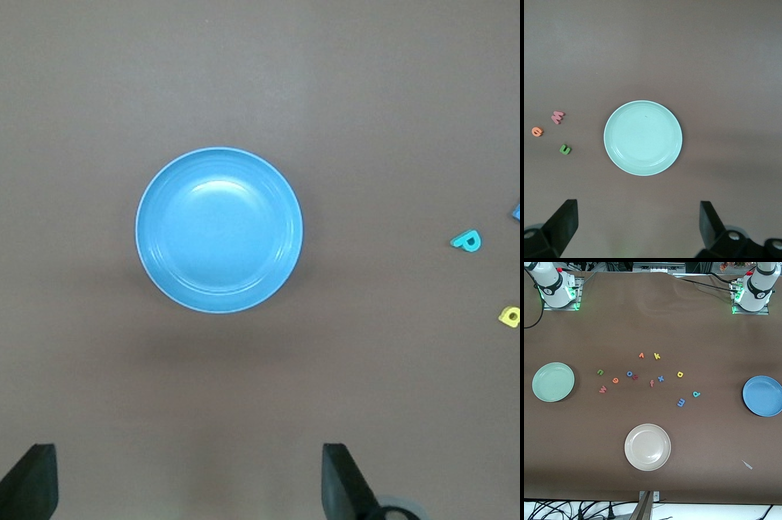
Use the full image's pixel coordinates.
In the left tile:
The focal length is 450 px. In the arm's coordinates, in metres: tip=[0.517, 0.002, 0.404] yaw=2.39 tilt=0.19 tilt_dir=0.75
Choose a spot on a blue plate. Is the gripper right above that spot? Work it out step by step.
Blue plate: at (218, 230)
Going straight down, the gripper lands at: (214, 243)
Error right in the picture ≈ 0.005 m
Error up in the picture ≈ 0.016 m
Picture right, in the arm's axes = (cos(yaw), sin(yaw)) = (cos(2.39), sin(2.39)) = (-0.731, 0.683)
Picture up, in the arm's axes = (-sin(yaw), cos(yaw)) = (-0.683, -0.731)
Move = error right × picture right + error up × picture up = 0.005 × (-0.731, 0.683) + 0.016 × (-0.683, -0.731) = (-0.015, -0.008) m
Goal = tip + move = (0.517, 0.002) + (-0.015, -0.008) = (0.502, -0.006) m
Distance to move = √((-0.015)² + (-0.008)²) = 0.017 m
Lined up (within 0.02 m)? 0.017 < 0.02, so yes
